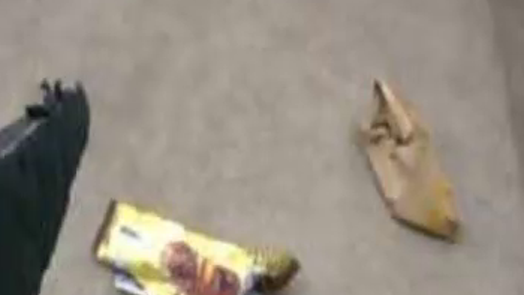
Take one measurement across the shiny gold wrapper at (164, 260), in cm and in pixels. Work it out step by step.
Physical span ≈ 17.9 cm
Edge pixels: (96, 240), (269, 293)
Span in pixels = √((269 − 96)² + (293 − 240)²) = 181 px
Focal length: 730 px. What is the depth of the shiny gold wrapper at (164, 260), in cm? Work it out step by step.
Distance from the camera = focal length × physical span / span in pixels = 730 × 17.9 / 181 = 72.2 cm
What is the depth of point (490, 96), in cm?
104.5
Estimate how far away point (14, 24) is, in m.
1.036
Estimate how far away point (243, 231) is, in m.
0.784
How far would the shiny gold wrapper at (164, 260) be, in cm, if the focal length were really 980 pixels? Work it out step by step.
Distance from the camera = focal length × physical span / span in pixels = 980 × 17.9 / 181 = 96.9 cm
